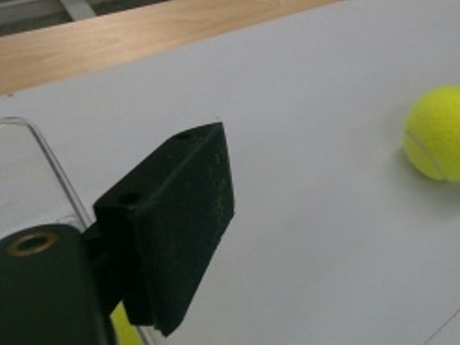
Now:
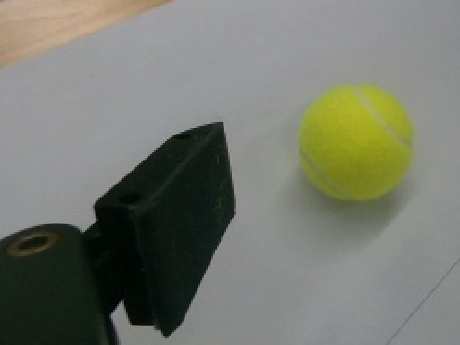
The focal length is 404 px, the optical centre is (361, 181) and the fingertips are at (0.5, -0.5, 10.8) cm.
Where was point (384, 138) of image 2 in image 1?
out of view
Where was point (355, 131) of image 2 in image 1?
out of view
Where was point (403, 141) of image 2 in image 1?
out of view
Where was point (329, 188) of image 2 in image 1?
[429, 165]
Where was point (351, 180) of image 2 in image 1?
[453, 158]
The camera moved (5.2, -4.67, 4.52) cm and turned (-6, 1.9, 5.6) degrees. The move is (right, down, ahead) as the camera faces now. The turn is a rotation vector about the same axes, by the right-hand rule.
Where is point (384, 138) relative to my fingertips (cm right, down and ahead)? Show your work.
Same point in image 1: out of view, so can't triangulate
Estimated depth ≈ 20.9 cm
Right of the camera = (x − centre x) × depth / focal length = (384 − 361) × 20.9 / 404 = 1.2 cm
Down from the camera = (y − centre y) × depth / focal length = (138 − 181) × 20.9 / 404 = -2.2 cm
From the fingertips = (right, down, depth) − fingertips = (1.2, -2.2, 20.9) − (0.5, -0.5, 10.8) = (0.7, -1.7, 10.1) cm
Between the fingers? no
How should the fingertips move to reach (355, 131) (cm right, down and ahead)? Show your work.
Same point in image 1: out of view, so can't triangulate
Estimated depth ≈ 20.6 cm
Right of the camera = (x − centre x) × depth / focal length = (355 − 361) × 20.6 / 404 = -0.3 cm
Down from the camera = (y − centre y) × depth / focal length = (131 − 181) × 20.6 / 404 = -2.5 cm
From the fingertips = (right, down, depth) − fingertips = (-0.3, -2.5, 20.6) − (0.5, -0.5, 10.8) = (-0.8, -2.0, 9.8) cm
Between the fingers? no
